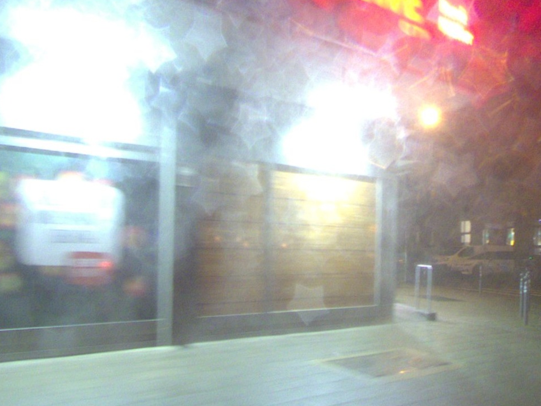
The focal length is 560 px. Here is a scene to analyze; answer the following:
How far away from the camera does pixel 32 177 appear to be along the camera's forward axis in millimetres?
6104

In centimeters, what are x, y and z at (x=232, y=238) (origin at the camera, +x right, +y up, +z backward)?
(-54, -47, -775)

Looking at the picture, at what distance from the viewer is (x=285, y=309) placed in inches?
326

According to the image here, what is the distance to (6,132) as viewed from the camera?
595 centimetres

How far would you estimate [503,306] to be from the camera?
13557 millimetres

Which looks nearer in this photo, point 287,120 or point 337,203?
point 287,120

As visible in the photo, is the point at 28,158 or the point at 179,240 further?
the point at 179,240

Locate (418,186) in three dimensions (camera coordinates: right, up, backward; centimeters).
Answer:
(1360, 141, -5256)

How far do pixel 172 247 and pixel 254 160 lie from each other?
5.97ft

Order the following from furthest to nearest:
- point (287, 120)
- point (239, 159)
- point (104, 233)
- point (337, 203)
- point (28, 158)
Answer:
1. point (337, 203)
2. point (287, 120)
3. point (239, 159)
4. point (104, 233)
5. point (28, 158)

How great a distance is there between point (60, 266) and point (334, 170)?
4637 millimetres

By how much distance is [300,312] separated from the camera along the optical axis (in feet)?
27.7

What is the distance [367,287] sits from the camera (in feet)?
31.0

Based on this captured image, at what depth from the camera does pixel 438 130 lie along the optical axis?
49183 mm

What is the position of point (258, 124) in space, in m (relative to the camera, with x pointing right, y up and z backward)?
(-0.19, 1.08, -8.11)

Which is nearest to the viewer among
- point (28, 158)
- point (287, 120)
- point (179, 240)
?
point (28, 158)

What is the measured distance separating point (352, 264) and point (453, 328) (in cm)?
200

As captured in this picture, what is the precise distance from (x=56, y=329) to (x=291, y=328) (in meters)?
3.54

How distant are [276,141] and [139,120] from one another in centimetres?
218

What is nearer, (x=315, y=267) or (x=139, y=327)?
(x=139, y=327)

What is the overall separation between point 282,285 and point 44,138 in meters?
3.94

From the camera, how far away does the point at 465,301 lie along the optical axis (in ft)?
47.5

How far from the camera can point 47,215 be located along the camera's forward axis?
614 cm
